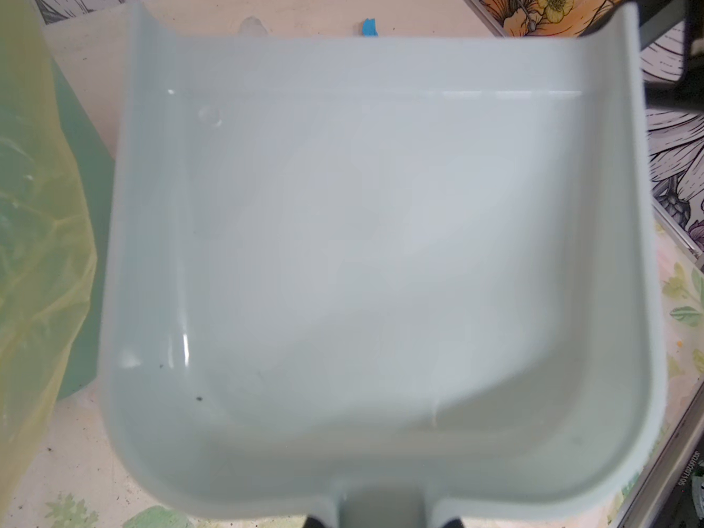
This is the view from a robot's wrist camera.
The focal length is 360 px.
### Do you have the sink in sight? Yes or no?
No.

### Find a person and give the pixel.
Not in this picture.

